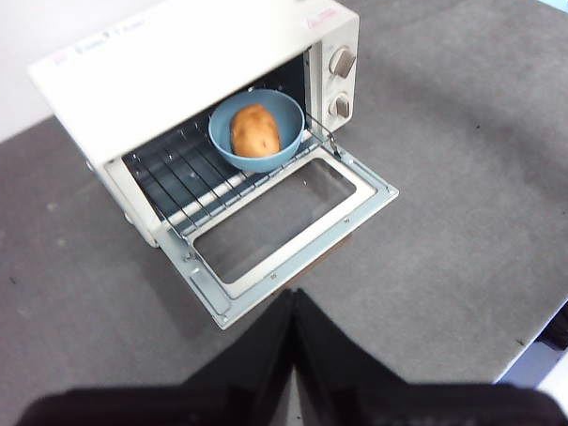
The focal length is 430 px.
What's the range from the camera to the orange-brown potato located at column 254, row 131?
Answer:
Approximately 0.555 meters.
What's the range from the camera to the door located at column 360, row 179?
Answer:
Approximately 0.590 meters.
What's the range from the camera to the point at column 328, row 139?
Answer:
Approximately 0.645 meters.
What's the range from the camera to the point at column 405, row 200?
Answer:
Approximately 0.613 meters.
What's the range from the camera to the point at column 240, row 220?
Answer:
Approximately 0.616 meters.
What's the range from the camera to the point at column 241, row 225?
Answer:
Approximately 0.612 meters.
